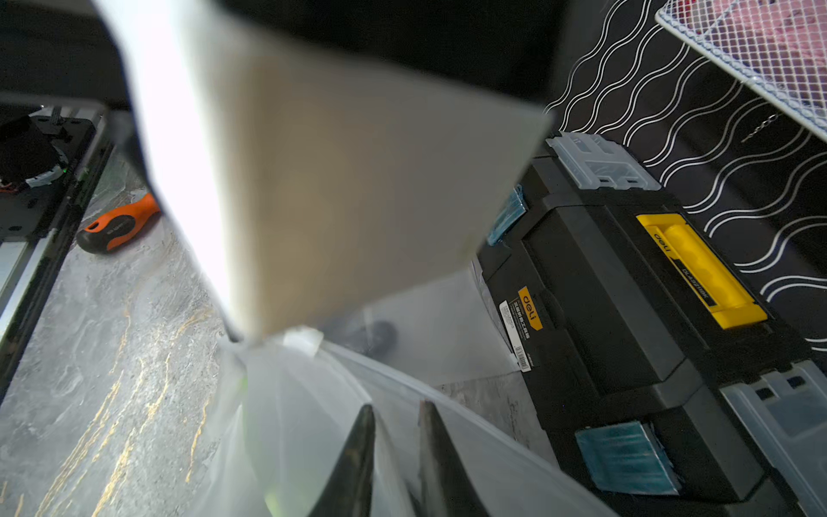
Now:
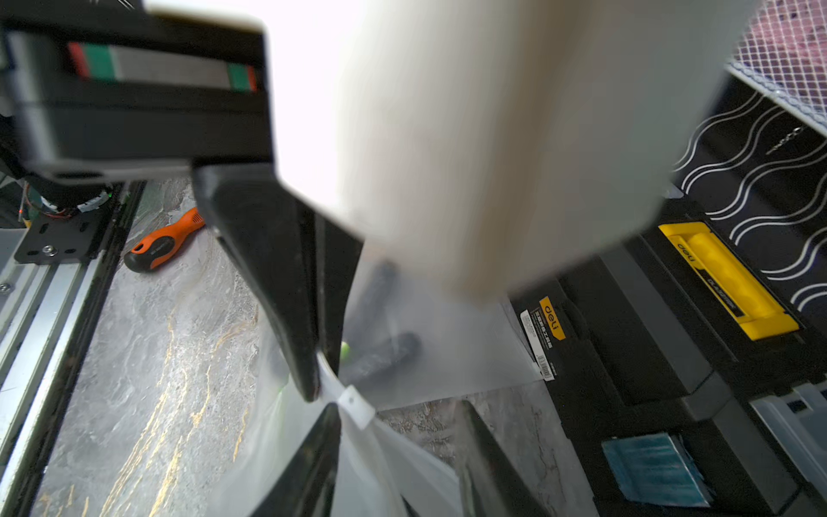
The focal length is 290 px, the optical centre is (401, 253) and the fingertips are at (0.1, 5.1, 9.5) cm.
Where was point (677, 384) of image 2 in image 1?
[650, 372]
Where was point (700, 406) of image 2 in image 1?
[672, 394]
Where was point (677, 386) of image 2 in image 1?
[650, 373]
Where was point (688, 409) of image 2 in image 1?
[660, 397]
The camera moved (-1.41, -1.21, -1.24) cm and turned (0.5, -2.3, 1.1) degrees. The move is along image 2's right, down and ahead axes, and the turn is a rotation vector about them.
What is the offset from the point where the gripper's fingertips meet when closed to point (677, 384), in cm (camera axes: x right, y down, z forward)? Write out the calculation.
In image 1: (650, 372)
Lens distortion: small, but non-square pixels can throw off triangulation
Estimated depth ≈ 23.4 cm
Right of the camera ≈ 22.5 cm
Down from the camera ≈ 9.9 cm
Offset = (right, down, depth) - fingertips = (22.5, 9.9, 23.4) - (0.1, 5.1, 9.5) = (22.4, 4.8, 13.9) cm
Between the fingers? no
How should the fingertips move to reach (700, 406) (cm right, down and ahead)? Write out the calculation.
In image 1: (672, 394)
Lens distortion: small
Corrected for the turn = (672, 394) rotated by (-0.5, 2.3, -1.1) degrees = (699, 397)
Disparity in y = 397 - 406 = -9 px, too small to triangulate
Estimated depth ≈ 22.2 cm
Right of the camera ≈ 23.1 cm
Down from the camera ≈ 11.0 cm
Offset = (right, down, depth) - fingertips = (23.1, 11.0, 22.2) - (0.1, 5.1, 9.5) = (23.0, 5.9, 12.7) cm
Between the fingers? no
